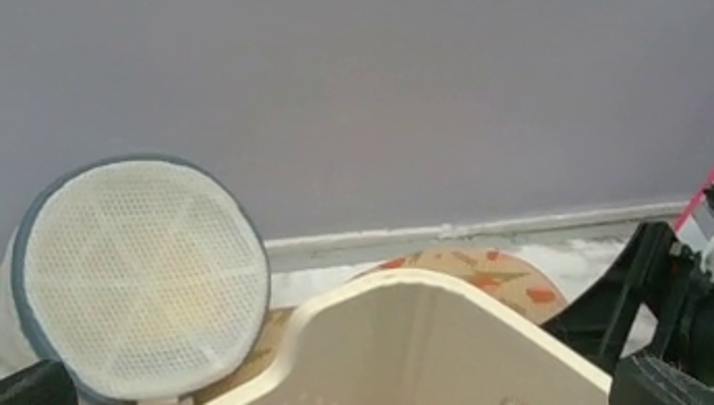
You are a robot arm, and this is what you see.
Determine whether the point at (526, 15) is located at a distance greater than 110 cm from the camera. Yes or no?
no

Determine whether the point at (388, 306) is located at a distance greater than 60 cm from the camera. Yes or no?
no

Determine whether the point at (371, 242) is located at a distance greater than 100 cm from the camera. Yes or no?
no

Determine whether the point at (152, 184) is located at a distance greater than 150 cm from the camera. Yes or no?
no

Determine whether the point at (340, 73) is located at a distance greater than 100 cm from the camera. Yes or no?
no

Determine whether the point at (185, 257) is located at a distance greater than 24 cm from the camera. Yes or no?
yes

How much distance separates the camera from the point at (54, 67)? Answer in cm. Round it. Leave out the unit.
59

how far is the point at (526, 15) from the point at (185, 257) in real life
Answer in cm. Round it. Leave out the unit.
30

